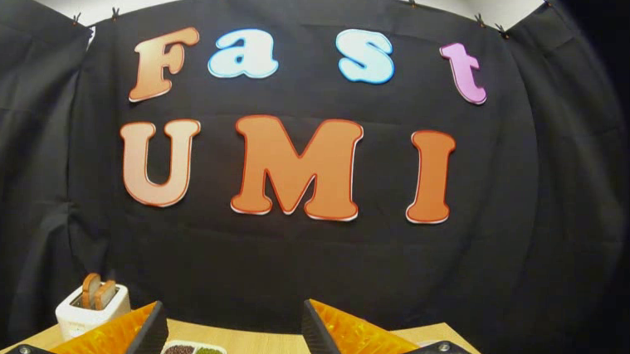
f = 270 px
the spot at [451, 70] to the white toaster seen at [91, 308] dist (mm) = 1229
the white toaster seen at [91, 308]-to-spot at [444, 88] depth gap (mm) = 440
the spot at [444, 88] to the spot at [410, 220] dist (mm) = 488
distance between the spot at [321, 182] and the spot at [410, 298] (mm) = 524
